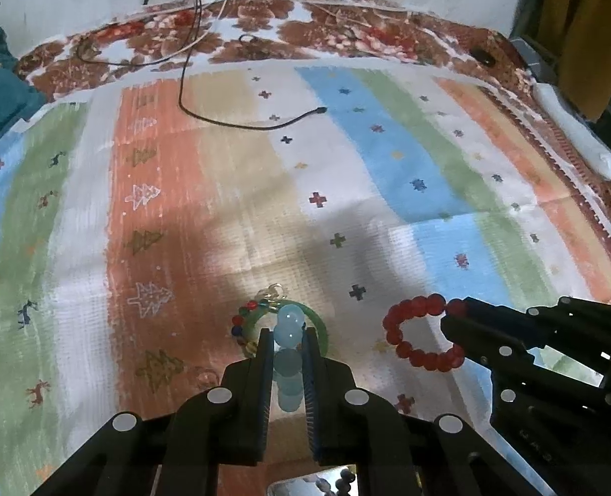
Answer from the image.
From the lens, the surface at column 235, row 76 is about 462mm away.
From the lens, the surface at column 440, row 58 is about 679mm away.
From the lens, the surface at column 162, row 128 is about 367mm away.
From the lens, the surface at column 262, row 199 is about 325mm away.
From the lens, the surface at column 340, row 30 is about 629mm away.
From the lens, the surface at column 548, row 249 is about 369mm away.
